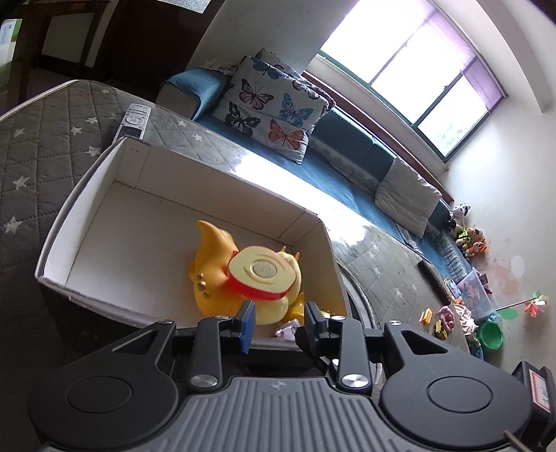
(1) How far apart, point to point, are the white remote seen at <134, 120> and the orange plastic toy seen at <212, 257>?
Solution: 30.8 centimeters
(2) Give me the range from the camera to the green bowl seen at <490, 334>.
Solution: 140.6 centimeters
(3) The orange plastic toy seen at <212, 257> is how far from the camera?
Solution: 24.0 centimeters
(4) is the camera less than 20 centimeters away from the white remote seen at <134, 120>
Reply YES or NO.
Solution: NO
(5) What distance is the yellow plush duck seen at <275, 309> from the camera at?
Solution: 23.7 centimeters
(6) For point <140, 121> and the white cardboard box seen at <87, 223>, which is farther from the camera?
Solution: point <140, 121>
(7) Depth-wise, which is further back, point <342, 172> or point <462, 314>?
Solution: point <342, 172>
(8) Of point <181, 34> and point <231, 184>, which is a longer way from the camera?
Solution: point <181, 34>
